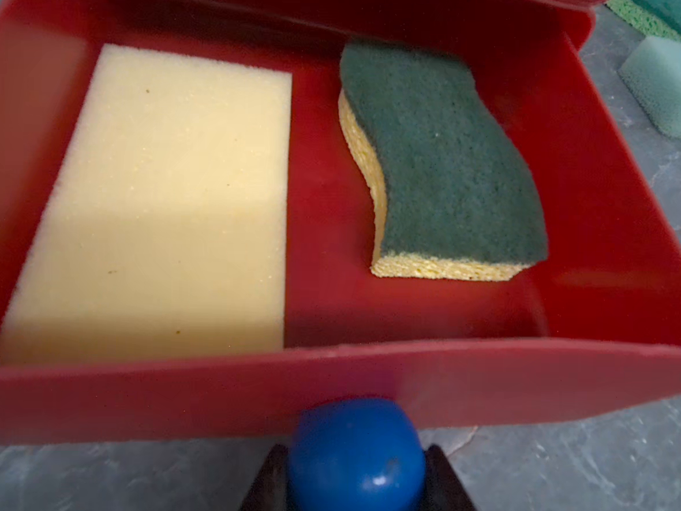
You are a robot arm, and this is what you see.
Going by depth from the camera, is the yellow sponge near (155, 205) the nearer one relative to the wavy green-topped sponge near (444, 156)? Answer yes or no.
Yes
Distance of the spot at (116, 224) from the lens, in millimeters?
118 millimeters
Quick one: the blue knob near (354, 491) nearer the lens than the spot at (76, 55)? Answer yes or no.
Yes
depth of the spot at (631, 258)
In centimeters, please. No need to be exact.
12 centimeters
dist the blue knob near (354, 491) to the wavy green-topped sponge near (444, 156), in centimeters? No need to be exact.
12 centimeters
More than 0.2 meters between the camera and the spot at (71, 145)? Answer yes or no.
No
